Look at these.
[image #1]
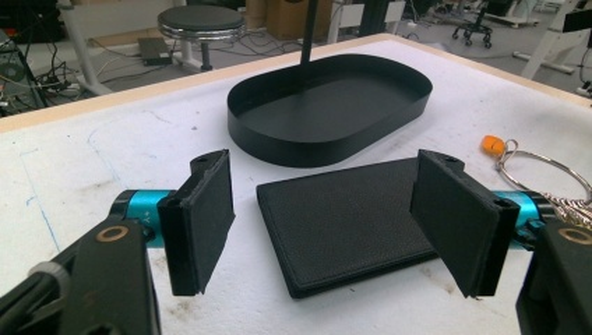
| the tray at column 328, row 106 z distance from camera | 15.4 in |
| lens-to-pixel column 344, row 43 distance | 24.4 in |
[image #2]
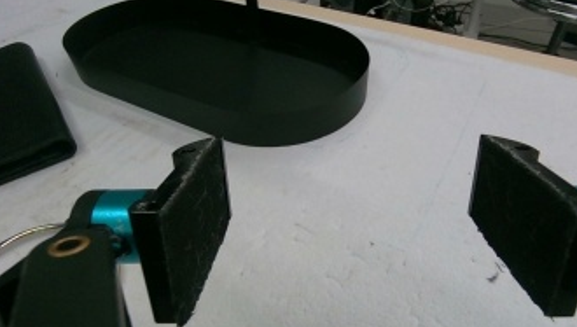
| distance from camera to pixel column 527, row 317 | 6.7 in |
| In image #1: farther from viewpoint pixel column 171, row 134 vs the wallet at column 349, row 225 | Pixel column 171, row 134 |
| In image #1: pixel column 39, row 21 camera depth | 78.0 in |
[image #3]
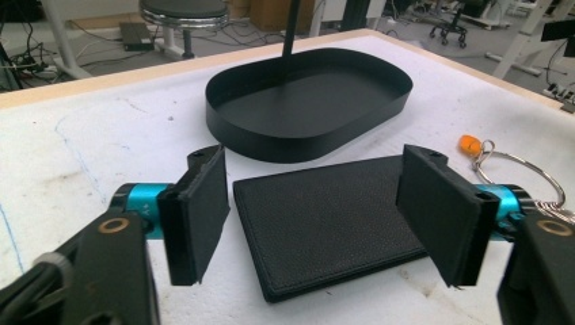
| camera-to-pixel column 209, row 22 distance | 40.6 in |
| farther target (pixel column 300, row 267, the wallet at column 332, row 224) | The wallet at column 332, row 224 |
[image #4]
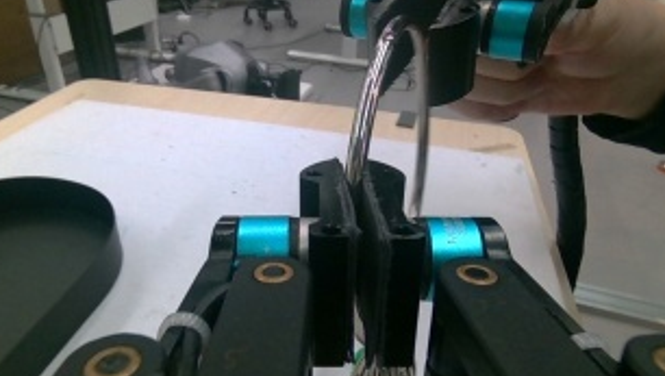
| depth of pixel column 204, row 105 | 22.5 in |
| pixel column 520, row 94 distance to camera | 8.8 in |
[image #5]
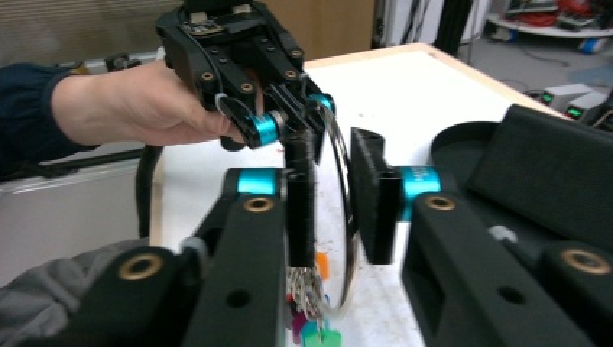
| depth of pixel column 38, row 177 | 53.9 in |
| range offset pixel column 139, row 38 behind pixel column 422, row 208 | 64.3 in |
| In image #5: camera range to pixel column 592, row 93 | 58.3 in |
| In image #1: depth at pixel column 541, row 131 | 15.4 in |
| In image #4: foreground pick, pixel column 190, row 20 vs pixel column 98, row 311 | Pixel column 98, row 311 |
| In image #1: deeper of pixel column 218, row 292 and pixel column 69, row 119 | Pixel column 69, row 119 |
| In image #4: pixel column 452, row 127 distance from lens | 21.0 in |
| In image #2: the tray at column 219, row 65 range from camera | 14.7 in |
